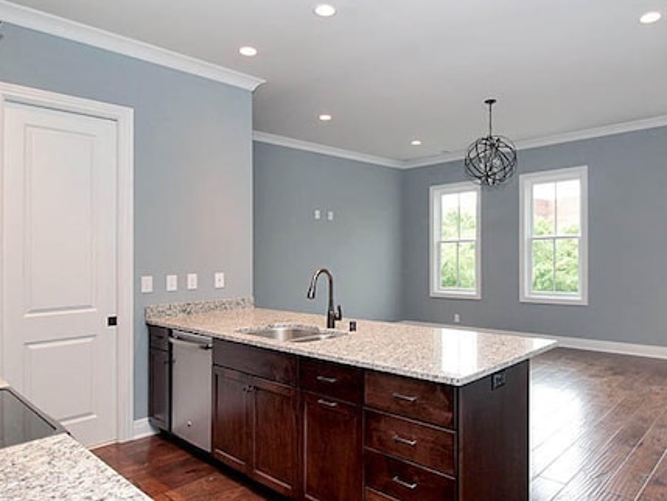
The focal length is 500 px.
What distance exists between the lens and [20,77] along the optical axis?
3345mm

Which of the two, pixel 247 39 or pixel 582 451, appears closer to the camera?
pixel 582 451

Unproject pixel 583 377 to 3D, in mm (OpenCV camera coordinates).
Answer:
(2578, 1303, 4787)

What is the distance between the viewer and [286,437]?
97.4 inches

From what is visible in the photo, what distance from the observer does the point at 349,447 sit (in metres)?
2.14

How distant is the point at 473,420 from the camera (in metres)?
1.81

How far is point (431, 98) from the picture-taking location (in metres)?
4.99

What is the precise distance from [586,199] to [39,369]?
238 inches

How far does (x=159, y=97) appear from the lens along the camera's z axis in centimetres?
391

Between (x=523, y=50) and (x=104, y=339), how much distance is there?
12.1 ft

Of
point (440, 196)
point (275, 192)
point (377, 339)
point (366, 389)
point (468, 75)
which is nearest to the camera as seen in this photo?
point (366, 389)

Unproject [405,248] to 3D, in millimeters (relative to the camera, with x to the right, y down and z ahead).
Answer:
(1264, -35, 8529)

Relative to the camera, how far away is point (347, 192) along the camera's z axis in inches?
302

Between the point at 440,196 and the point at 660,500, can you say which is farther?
the point at 440,196

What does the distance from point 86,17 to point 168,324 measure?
2015 mm

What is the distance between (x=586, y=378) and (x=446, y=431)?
3710mm

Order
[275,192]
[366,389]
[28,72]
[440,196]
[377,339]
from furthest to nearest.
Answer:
[440,196]
[275,192]
[28,72]
[377,339]
[366,389]

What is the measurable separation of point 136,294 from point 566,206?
542 cm

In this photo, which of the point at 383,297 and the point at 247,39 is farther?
the point at 383,297

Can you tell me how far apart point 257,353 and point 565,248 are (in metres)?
5.24

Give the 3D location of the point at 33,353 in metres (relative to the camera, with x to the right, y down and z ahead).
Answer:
(-1.86, 0.66, 3.36)

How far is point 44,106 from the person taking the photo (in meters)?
3.43

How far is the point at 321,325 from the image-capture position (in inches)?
126
